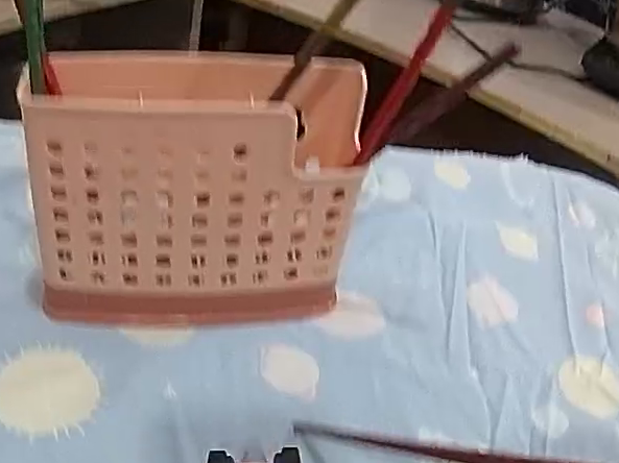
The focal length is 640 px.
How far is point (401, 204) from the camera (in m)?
0.49
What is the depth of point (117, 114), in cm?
29.2
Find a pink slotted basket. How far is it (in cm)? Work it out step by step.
Location: (185, 200)
Endpoints: (30, 188), (359, 188)
Span in the image = 359 − 30 = 329 px
Physical span ≈ 17.9 cm
Depth = focal length × physical span / span in the image = 640 × 17.9 / 329 = 34.8 cm
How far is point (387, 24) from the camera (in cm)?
82.0
